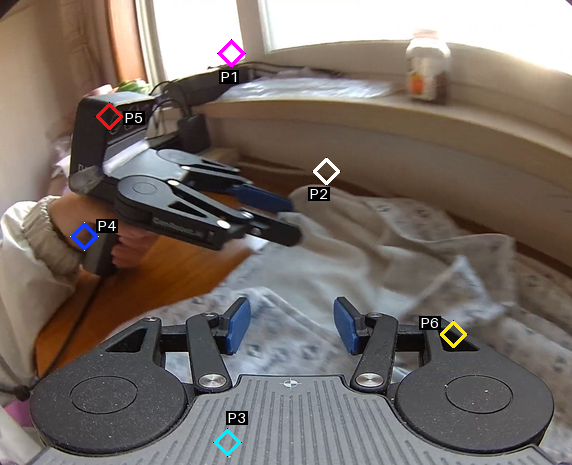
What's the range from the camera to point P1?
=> about 20.6 inches
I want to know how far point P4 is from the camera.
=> about 7.5 inches
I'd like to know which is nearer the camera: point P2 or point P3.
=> point P3
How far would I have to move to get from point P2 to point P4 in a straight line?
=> about 12.1 inches
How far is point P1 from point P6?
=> about 27.3 inches
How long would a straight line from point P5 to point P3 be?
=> about 7.2 inches
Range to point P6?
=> about 2.8 inches
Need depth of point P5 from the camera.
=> about 5.1 inches
